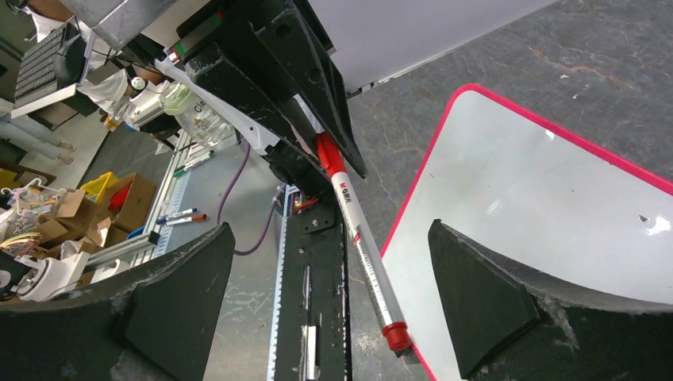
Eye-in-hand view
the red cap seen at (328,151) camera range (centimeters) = 21.3
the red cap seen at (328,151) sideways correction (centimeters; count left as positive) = 0.3
